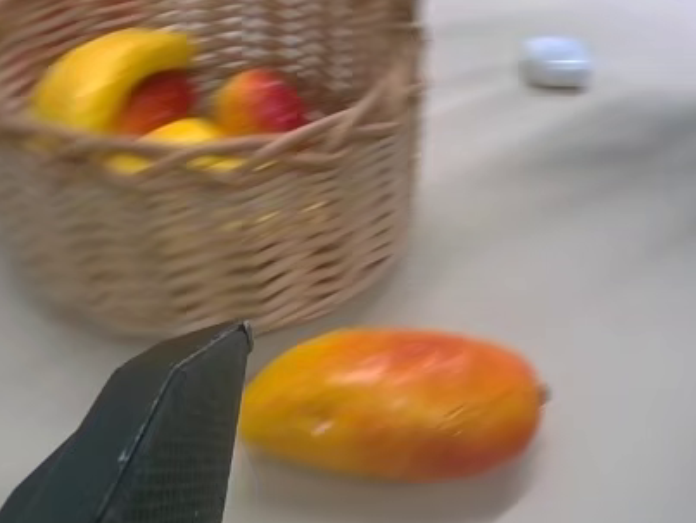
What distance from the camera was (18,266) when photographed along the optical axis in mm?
329

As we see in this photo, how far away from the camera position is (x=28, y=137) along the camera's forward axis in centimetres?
23.2

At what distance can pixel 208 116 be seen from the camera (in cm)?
37.5

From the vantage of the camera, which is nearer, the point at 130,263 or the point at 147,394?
the point at 147,394

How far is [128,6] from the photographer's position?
0.354 metres

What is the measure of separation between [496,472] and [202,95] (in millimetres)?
255

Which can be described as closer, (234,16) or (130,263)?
(130,263)

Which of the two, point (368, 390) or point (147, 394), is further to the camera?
point (368, 390)

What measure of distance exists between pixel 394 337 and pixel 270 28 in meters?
0.218

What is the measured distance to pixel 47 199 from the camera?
0.246 meters

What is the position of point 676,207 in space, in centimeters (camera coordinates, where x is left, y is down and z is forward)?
(-18.9, -3.1, 37.9)

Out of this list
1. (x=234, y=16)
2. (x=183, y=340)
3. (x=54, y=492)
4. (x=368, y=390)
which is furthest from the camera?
(x=234, y=16)

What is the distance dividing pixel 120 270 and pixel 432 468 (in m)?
0.137

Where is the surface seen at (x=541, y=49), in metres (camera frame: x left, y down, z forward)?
(-0.142, -0.156, 0.494)

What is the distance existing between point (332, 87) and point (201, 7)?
0.258 feet

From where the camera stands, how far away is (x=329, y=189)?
0.247 m

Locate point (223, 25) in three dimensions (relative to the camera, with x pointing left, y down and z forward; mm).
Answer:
(66, -128, 380)

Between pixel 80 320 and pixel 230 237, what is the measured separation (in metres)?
0.090

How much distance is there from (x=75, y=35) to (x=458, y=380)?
25.4cm

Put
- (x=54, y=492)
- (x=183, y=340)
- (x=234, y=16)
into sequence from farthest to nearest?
(x=234, y=16), (x=183, y=340), (x=54, y=492)

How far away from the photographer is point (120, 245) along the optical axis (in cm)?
25.3

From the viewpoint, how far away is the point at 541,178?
39.3 centimetres

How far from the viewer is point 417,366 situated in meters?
0.233
